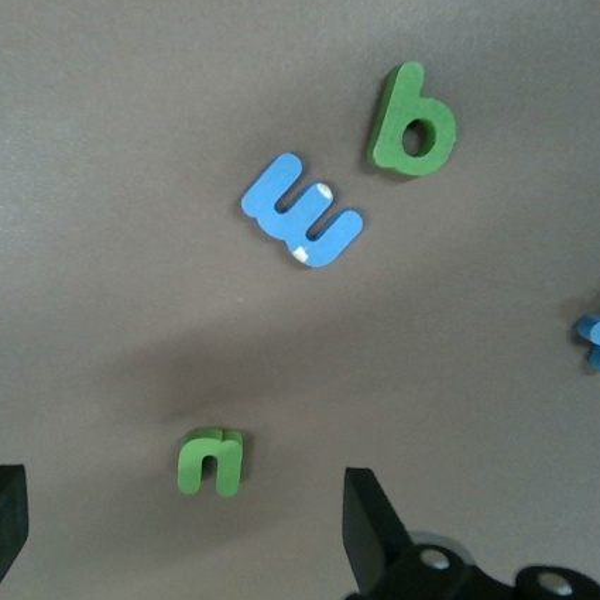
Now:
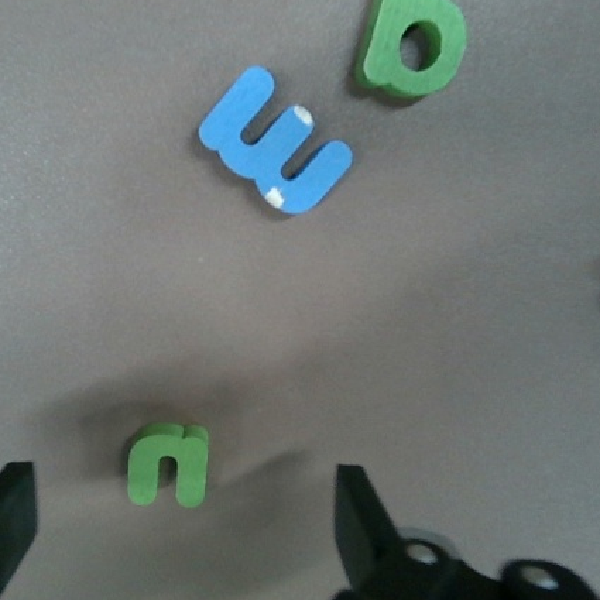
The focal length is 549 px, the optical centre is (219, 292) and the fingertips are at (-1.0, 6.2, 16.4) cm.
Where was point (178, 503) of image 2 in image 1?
[218, 492]
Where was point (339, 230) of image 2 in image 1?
[351, 278]
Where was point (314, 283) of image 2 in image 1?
[330, 319]
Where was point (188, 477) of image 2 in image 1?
[226, 472]
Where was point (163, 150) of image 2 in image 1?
[211, 214]
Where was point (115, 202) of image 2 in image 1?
[172, 254]
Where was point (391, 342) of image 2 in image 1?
[393, 367]
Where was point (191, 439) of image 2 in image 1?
[229, 442]
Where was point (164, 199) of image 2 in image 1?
[211, 252]
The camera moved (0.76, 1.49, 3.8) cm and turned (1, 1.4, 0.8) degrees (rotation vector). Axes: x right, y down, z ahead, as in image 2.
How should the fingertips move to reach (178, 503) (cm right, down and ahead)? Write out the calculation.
In image 1: (218, 492)
Lens distortion: small
With the camera's turn undone = (218, 492) rotated by (-1, -1.4, -0.8) degrees = (207, 503)
Disparity in x = 207 - 178 = 29 px
Pixels from centre = 207 - 219 = -12 px
Depth = (focal length · move right - pixels from centre · move ahead) / disparity = (549 · 0.76 - (-12) · 3.8) / 29 = (417.24 - (-45.6)) / 29 = 462.84 / 29 = 16.0 cm
Right of the camera = (x - centre x) · depth / focal length = (178 - 219) · 16.0 / 549 = -1.2 cm
Down from the camera = (y - centre y) · depth / focal length = (503 - 292) · 16.0 / 549 = 6.1 cm
From the fingertips = (right, down, depth) - fingertips = (-1.2, 6.1, 16.0) - (-1.0, 6.2, 16.4) = (-0.2, -0.1, -0.4) cm
Between the fingers? yes
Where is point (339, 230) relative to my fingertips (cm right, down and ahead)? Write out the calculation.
In image 1: (351, 278)
Lens distortion: small
With the camera's turn undone = (351, 278) rotated by (-1, -1.4, -0.8) degrees = (337, 286)
Disparity in y = 286 - 230 = 56 px
Pixels from centre = 286 - 292 = -6 px
Depth = (focal length · move down - pixels from centre · move ahead) / disparity = (549 · 1.49 - (-6) · 3.8) / 56 = (818.01 - (-22.8)) / 56 = 840.81 / 56 = 15.0 cm
Right of the camera = (x - centre x) · depth / focal length = (339 - 219) · 15.0 / 549 = 3.3 cm
Down from the camera = (y - centre y) · depth / focal length = (230 - 292) · 15.0 / 549 = -1.7 cm
From the fingertips = (right, down, depth) - fingertips = (3.3, -1.7, 15.0) - (-1.0, 6.2, 16.4) = (4.3, -7.9, -1.4) cm
Between the fingers? no
